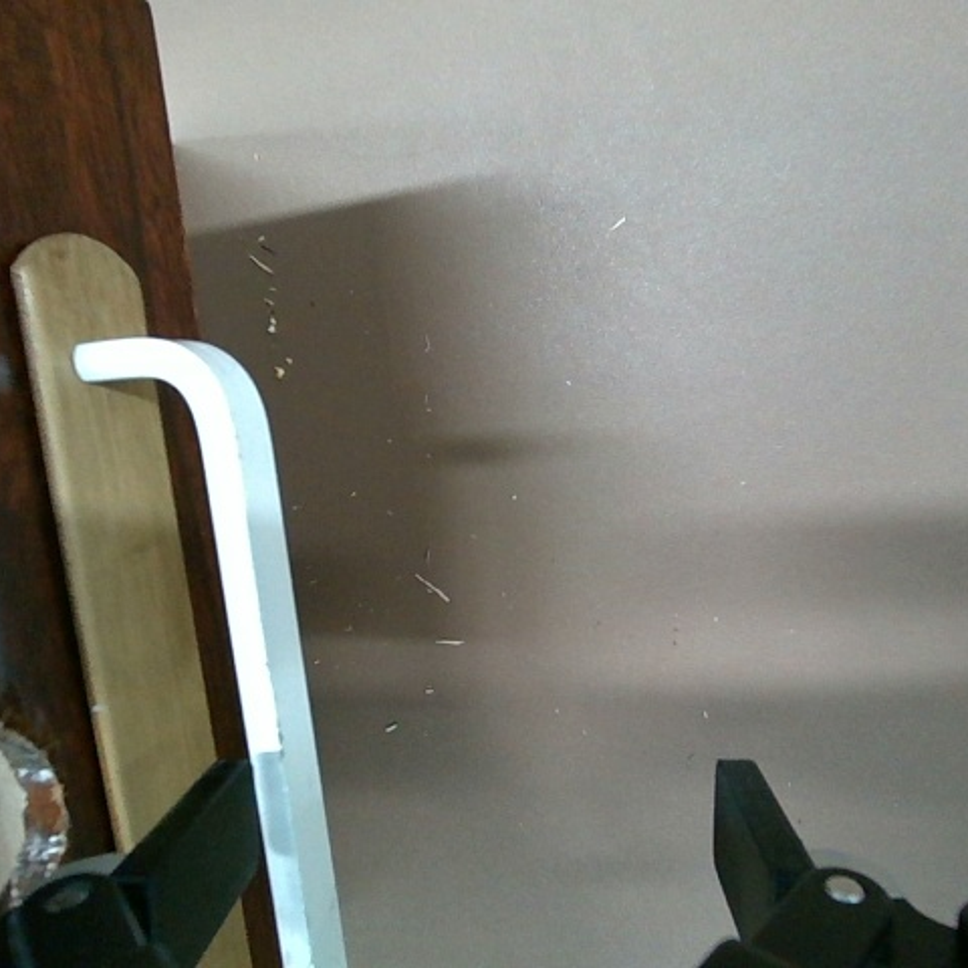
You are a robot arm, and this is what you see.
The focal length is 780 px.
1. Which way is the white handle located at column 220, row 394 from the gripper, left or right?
Left.
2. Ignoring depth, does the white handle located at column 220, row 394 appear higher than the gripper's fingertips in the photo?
Yes.
